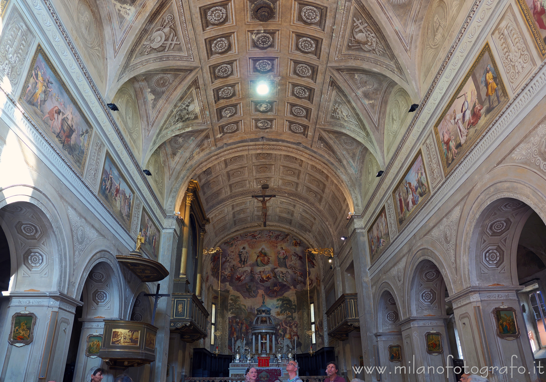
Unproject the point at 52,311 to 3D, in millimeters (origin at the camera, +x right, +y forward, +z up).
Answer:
(-4644, 8242, -2540)

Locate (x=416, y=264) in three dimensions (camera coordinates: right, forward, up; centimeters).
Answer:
(430, 1172, -220)

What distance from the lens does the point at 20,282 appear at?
8.35 meters

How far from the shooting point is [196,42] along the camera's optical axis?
14.4m

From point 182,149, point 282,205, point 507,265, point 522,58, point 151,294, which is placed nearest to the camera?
point 522,58

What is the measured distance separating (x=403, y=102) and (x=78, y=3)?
34.7ft

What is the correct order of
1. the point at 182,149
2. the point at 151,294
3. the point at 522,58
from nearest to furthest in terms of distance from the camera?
the point at 522,58 → the point at 151,294 → the point at 182,149

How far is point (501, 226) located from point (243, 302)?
87.1ft

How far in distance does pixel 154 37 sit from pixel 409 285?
1161cm

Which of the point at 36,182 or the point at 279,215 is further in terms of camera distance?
the point at 279,215

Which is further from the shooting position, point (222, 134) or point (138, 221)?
point (222, 134)

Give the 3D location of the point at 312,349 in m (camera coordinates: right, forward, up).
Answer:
(2.98, 29.44, -11.94)

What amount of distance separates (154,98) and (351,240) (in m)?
11.5

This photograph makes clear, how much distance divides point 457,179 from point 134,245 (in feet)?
35.3

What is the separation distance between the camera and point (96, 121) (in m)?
11.0

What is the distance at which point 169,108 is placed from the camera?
15.8m

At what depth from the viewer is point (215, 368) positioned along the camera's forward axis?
92.5 ft

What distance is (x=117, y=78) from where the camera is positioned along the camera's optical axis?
1223cm

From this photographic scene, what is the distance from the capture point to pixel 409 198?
1282 cm

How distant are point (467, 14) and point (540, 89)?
3401 millimetres

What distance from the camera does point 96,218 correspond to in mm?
10828

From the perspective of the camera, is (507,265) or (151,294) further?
(151,294)

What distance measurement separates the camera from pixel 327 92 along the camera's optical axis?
1667 cm
